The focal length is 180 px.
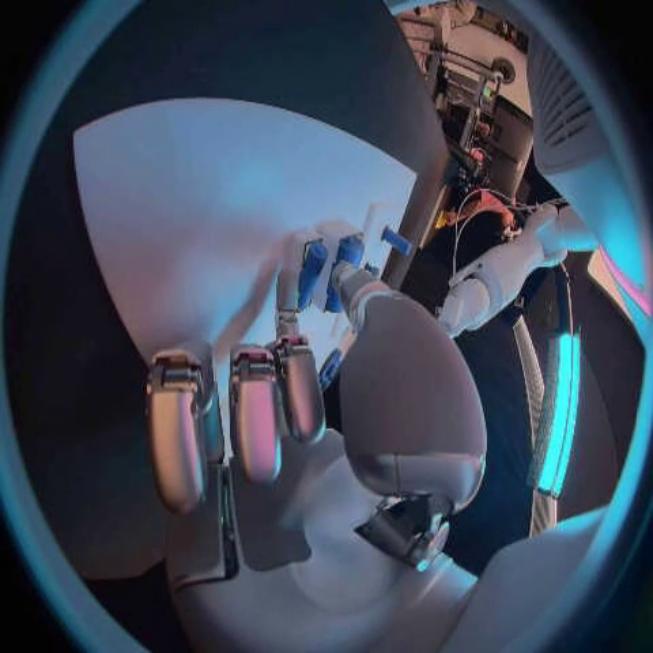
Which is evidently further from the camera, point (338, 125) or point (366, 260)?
point (366, 260)

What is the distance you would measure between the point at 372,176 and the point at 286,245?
0.118m

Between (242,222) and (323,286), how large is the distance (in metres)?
0.091

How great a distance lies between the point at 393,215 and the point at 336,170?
0.589 ft

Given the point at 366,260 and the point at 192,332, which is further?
the point at 366,260

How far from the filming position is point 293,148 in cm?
9.0

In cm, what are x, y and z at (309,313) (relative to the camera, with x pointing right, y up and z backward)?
(-1.5, 1.0, -20.5)

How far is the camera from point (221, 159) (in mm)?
65

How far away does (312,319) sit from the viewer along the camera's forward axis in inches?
8.53

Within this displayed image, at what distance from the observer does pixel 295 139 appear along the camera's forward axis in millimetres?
87

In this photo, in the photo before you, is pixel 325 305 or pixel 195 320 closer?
pixel 195 320

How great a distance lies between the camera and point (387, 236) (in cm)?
24.2

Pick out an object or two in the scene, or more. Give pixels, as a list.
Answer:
- cylinder [316, 272]

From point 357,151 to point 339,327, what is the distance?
220 millimetres

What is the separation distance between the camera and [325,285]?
168mm

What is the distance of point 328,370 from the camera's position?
0.367 metres

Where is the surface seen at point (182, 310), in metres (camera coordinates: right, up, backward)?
(-0.079, 0.006, -0.085)

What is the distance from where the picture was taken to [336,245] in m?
0.146
